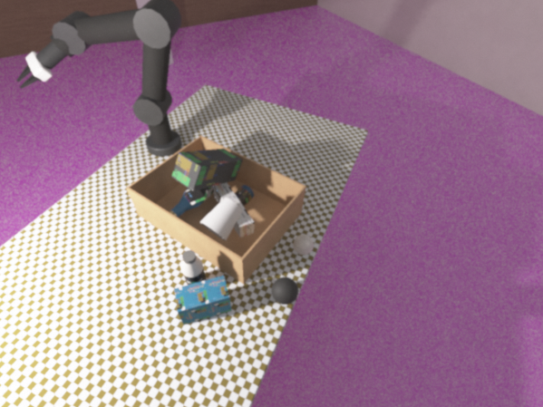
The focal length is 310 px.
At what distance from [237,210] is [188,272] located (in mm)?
193

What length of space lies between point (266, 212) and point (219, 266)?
0.770 ft

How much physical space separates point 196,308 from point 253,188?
1.509 feet

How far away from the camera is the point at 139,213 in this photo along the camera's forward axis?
36.55 inches

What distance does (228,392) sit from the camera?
25.22 inches

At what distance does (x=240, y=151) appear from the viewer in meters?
1.165

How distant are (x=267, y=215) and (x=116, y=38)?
68.1 centimetres

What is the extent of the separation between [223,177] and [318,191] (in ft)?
1.102

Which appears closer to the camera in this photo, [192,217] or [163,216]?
[163,216]

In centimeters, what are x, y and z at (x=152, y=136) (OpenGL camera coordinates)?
(-41.8, 23.6, -110.0)

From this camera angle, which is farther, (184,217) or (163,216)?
(184,217)

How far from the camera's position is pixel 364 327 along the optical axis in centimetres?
140.3

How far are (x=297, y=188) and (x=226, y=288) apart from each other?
0.358m

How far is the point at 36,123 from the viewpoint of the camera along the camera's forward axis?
91.98 inches

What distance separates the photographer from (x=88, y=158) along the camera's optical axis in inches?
82.79

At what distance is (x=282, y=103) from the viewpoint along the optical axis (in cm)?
266.0

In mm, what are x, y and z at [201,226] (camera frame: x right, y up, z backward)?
(-207, -68, -923)

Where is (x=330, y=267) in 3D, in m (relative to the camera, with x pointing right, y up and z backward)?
(0.309, -0.337, -1.606)

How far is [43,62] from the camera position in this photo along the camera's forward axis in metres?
1.002

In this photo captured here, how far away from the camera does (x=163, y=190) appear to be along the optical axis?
983 mm
